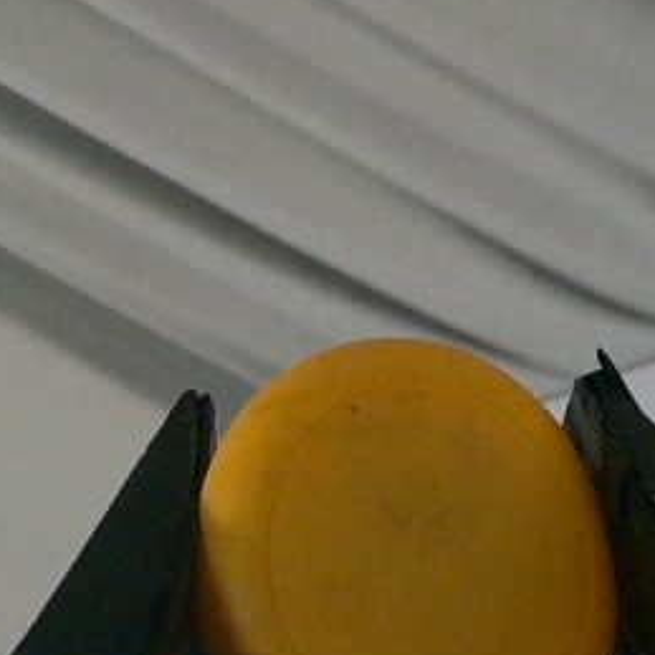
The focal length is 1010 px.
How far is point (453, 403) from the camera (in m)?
0.085
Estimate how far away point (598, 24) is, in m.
0.398
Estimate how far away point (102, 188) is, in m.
0.674
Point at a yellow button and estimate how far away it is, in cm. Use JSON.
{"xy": [408, 572], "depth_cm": 7.9}
